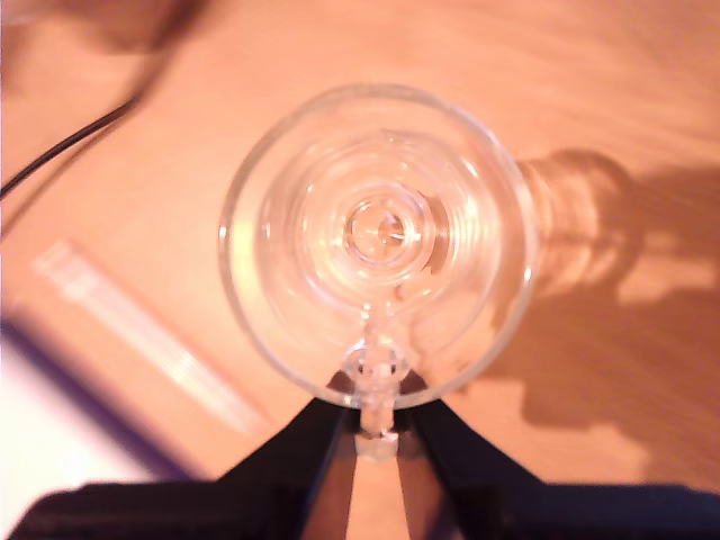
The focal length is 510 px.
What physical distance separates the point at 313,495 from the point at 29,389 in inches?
11.29

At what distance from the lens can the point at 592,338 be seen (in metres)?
0.235

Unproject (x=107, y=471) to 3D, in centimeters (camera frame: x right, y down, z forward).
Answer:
(-14.5, 11.4, 28.9)

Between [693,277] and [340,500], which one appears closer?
[340,500]

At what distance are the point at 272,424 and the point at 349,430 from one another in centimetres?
17.5

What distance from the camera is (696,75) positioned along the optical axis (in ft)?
0.723

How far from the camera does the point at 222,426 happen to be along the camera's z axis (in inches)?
10.74

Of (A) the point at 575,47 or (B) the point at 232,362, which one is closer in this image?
(A) the point at 575,47

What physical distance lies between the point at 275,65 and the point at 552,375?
0.201m

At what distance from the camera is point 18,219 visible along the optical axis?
11.33 inches

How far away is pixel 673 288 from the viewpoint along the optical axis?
22.8 centimetres

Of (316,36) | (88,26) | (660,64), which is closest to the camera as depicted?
(660,64)

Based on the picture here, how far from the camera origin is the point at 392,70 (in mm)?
244

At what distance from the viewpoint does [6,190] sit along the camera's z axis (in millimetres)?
286

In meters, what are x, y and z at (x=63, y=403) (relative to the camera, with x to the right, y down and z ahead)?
(-0.171, 0.076, 0.291)

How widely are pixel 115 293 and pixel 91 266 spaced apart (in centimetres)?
2.0

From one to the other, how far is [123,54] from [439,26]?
0.164 metres

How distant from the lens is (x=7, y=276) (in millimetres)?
292

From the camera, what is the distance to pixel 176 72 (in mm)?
265

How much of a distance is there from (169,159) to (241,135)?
0.137ft

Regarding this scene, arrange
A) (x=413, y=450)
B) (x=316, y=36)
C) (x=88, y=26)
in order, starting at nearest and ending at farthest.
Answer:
1. (x=413, y=450)
2. (x=316, y=36)
3. (x=88, y=26)

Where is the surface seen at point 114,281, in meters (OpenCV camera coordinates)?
(-0.137, 0.006, 0.279)
